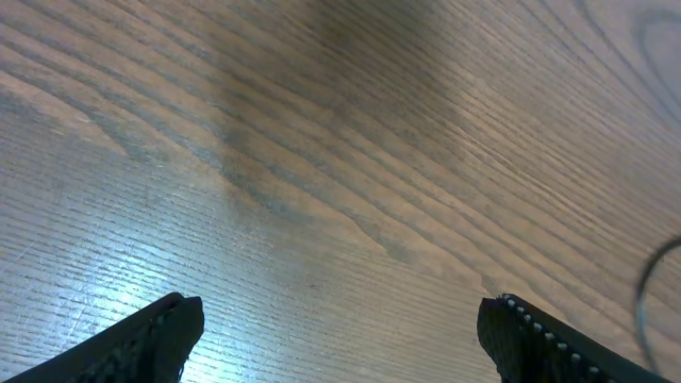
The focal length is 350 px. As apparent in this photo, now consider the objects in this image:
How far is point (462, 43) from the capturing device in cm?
23.2

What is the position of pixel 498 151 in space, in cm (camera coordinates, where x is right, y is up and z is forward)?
(11.2, 2.9, 24.8)

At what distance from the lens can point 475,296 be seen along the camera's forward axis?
0.25 metres

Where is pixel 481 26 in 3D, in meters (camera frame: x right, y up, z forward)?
(0.095, 0.114, 0.235)

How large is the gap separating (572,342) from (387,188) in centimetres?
16.1

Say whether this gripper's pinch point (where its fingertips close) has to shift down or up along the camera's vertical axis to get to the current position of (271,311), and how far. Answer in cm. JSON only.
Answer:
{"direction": "down", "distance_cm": 3.8}

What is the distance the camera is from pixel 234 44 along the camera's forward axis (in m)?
0.19

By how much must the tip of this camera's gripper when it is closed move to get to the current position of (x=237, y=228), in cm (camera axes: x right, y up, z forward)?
(-5.9, 1.3, 10.3)

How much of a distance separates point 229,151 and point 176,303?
4.65 inches

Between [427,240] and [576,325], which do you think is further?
[576,325]

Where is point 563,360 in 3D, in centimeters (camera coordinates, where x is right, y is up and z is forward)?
(4.3, -3.3, 6.7)

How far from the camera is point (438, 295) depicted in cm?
24.2

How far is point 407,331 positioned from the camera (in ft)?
0.78

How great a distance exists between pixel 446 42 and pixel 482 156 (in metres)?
0.08

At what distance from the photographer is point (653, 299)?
313 mm

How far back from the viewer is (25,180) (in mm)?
166

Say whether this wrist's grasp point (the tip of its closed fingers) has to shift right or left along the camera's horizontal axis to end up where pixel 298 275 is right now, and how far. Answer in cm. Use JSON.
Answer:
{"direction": "left", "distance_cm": 2.6}

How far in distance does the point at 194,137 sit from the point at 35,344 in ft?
0.43

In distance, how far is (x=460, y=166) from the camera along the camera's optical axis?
239mm

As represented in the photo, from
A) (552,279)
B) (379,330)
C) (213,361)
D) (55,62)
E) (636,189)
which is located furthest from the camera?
(636,189)

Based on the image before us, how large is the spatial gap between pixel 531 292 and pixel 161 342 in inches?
10.64

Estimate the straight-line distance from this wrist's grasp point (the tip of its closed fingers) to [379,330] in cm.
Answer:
15.0

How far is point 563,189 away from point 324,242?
19.6cm

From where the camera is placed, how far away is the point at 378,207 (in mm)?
223

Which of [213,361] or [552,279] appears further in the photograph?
[552,279]

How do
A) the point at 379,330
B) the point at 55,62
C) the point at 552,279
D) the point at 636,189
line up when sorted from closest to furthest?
1. the point at 55,62
2. the point at 379,330
3. the point at 552,279
4. the point at 636,189

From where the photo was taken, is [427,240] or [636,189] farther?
[636,189]
